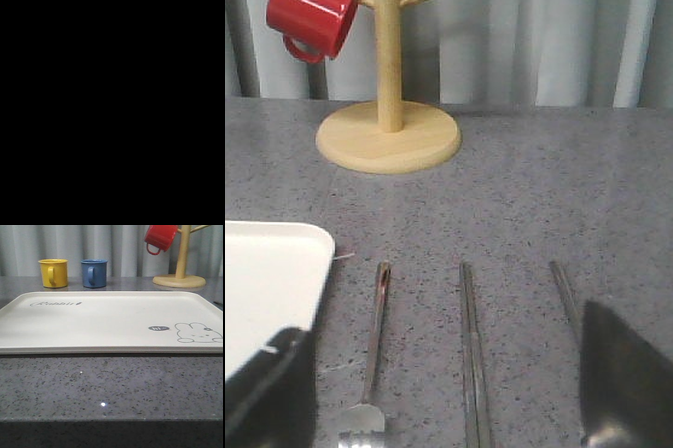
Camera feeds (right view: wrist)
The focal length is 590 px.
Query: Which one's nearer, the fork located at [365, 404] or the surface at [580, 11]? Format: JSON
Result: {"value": "fork located at [365, 404]"}
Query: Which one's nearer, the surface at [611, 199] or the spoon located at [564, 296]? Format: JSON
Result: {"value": "spoon located at [564, 296]"}
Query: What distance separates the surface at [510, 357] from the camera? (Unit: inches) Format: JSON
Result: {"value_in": 14.8}
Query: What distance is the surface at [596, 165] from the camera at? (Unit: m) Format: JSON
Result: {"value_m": 0.581}
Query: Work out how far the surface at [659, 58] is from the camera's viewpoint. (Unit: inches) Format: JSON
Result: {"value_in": 26.7}
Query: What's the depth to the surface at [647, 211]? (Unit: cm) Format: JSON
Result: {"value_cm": 51.5}
